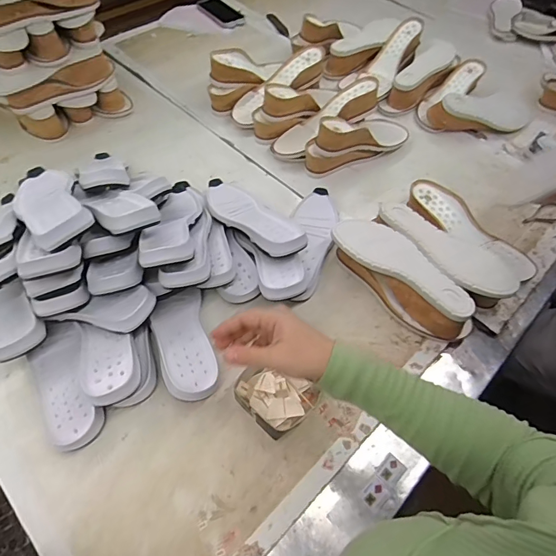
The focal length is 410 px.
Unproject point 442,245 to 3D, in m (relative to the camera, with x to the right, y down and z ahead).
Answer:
(0.276, -0.055, 0.694)

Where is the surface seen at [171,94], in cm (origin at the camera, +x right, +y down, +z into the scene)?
(-26.5, -45.7, 103.3)

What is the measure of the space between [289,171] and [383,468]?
586 mm

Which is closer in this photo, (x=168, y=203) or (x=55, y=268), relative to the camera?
(x=55, y=268)

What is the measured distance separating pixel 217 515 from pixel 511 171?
2.819 feet

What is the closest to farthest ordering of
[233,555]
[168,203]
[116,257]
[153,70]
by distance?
[233,555] → [116,257] → [168,203] → [153,70]

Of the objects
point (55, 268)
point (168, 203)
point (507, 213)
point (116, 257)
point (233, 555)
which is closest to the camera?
point (233, 555)

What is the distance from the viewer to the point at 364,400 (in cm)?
41.1

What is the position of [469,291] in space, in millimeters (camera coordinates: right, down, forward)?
(297, 22, 642)

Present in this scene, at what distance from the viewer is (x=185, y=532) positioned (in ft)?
1.650

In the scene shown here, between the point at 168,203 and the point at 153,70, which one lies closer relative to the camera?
the point at 168,203

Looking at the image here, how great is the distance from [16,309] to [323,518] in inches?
20.40

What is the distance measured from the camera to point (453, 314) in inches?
24.33

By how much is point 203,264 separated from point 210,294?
92mm

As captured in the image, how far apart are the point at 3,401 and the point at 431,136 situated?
3.146 feet

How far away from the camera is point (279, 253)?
2.129ft

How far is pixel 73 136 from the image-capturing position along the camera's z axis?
93.0cm

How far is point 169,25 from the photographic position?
1.209 meters

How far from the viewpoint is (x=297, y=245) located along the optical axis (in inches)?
25.81

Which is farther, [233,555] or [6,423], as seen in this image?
[6,423]

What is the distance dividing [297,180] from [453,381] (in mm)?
483

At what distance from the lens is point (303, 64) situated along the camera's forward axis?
946 mm

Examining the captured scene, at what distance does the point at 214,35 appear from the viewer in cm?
119.2
